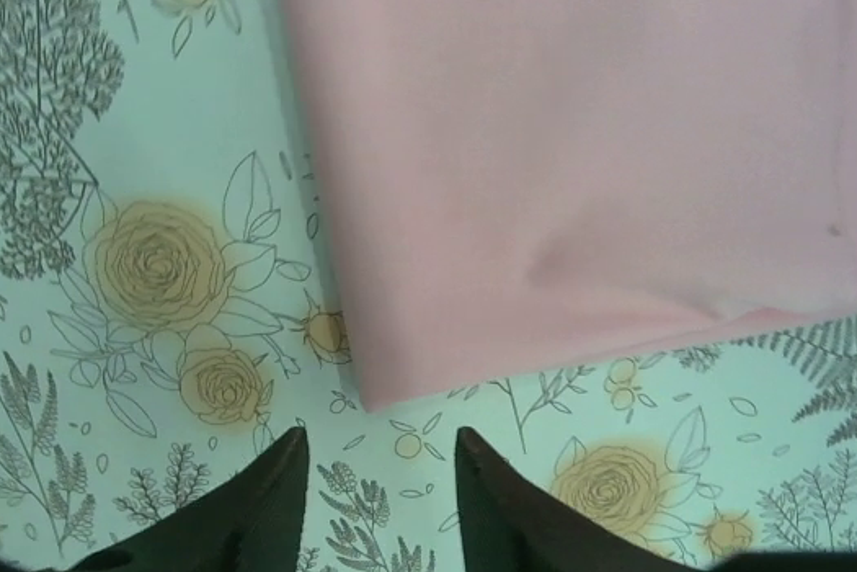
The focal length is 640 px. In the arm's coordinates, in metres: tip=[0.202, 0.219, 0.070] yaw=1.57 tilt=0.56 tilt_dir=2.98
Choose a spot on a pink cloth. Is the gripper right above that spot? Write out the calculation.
Pink cloth: at (583, 160)
Going straight down, the gripper lands at: (364, 367)
Offset right in the picture ≈ 0.066 m
Offset up in the picture ≈ 0.060 m
Picture right, in the arm's axes = (cos(yaw), sin(yaw)) = (cos(1.57), sin(1.57)) = (0.001, 1.000)
Picture up, in the arm's axes = (-sin(yaw), cos(yaw)) = (-1.000, 0.001)
Move = offset right · picture right + offset up · picture up = 0.066 · (0.001, 1.000) + 0.060 · (-1.000, 0.001) = (-0.060, 0.066) m
Target = tip + move = (0.202, 0.219) + (-0.060, 0.066) = (0.142, 0.285) m
Length of the move = √((-0.060)² + 0.066²) = 0.089 m
Lined up (within 0.02 m)? 0.089 ≥ 0.02, so no
